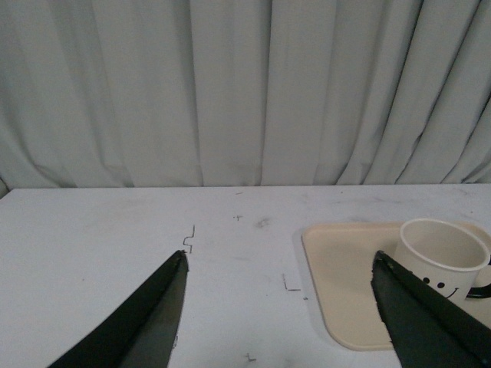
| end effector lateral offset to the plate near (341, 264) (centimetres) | right 13 |
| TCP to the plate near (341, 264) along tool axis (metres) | 0.25 |
